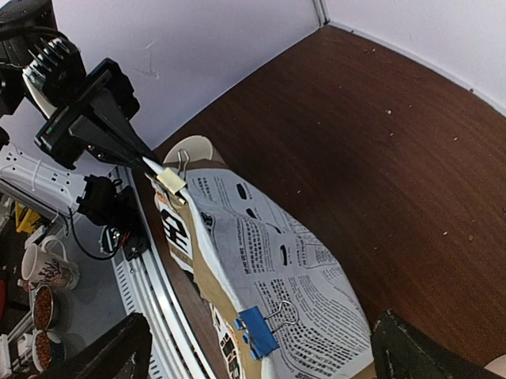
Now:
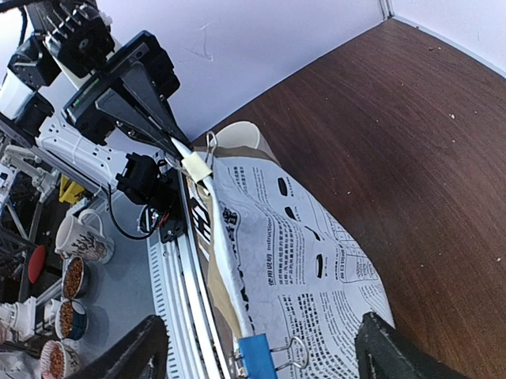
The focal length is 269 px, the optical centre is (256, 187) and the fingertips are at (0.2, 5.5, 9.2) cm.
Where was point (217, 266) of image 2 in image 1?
[204, 260]
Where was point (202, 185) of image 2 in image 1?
[179, 195]
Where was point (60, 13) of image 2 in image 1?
[40, 46]
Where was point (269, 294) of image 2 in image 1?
[246, 281]
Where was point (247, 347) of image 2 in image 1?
[245, 318]
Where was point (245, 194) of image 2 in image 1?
[211, 201]
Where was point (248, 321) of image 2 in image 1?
[240, 300]
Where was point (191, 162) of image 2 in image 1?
[166, 177]
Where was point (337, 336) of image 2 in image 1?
[310, 313]
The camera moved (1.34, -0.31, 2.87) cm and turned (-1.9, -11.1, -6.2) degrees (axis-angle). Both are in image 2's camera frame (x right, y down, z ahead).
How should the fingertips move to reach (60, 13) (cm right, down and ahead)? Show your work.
Match in image 1: (40, 46)
Lens distortion: too large to triangulate
Depth ≈ 9.9 cm
Right of the camera ≈ -11.0 cm
Down from the camera ≈ -9.8 cm
Offset = (right, down, depth) - fingertips = (-11.0, -9.8, 9.9) - (0.2, 5.5, 9.2) = (-11.2, -15.3, 0.7) cm
Would closing now pinch that exact spot? no
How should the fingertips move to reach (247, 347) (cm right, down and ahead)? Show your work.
Match in image 1: (245, 318)
Lens distortion: too large to triangulate
Depth ≈ 9.4 cm
Right of the camera ≈ -0.4 cm
Down from the camera ≈ 6.4 cm
Offset = (right, down, depth) - fingertips = (-0.4, 6.4, 9.4) - (0.2, 5.5, 9.2) = (-0.6, 0.9, 0.2) cm
Would closing now pinch that exact spot? yes
